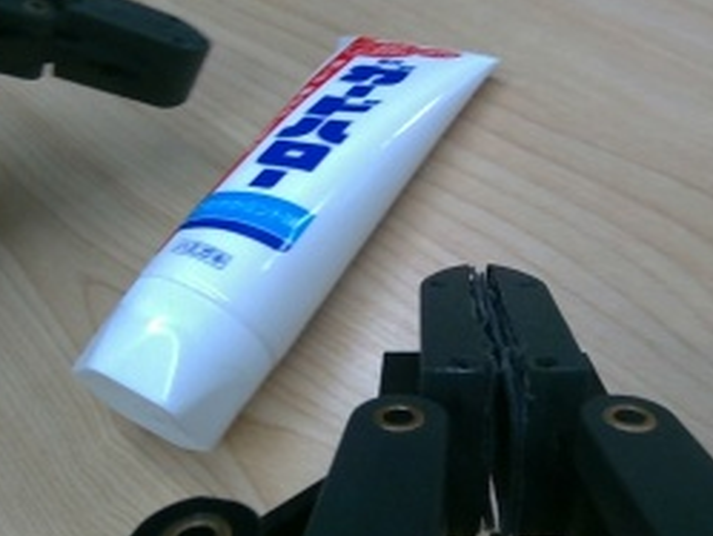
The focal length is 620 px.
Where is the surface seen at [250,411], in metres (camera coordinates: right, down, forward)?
(-0.027, 0.037, 0.163)

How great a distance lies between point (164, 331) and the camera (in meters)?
0.137

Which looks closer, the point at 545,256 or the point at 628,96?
the point at 545,256

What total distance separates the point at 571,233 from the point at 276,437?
0.318 ft

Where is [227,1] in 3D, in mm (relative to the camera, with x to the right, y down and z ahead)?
(-55, -115, 277)

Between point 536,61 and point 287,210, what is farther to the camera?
point 536,61

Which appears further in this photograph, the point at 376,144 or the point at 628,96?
the point at 628,96

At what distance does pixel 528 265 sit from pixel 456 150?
50mm

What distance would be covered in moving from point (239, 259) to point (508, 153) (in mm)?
95

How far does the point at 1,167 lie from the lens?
24.3 centimetres

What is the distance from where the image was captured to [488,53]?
22.2 cm

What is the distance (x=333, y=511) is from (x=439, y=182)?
149mm

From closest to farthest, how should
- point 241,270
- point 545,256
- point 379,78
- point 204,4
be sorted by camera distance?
point 241,270 < point 545,256 < point 379,78 < point 204,4

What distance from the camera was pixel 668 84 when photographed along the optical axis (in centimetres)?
19.5

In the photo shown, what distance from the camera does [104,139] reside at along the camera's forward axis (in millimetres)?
240

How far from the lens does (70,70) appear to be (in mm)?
185

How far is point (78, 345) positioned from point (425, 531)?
0.160 m

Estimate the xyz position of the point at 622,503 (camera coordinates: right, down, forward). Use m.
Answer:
(0.026, 0.023, 0.057)

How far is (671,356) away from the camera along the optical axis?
0.476 ft

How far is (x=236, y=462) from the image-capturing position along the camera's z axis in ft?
0.513

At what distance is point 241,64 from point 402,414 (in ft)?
0.687

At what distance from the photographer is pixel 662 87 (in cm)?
19.5

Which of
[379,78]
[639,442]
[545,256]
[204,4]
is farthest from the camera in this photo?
[204,4]
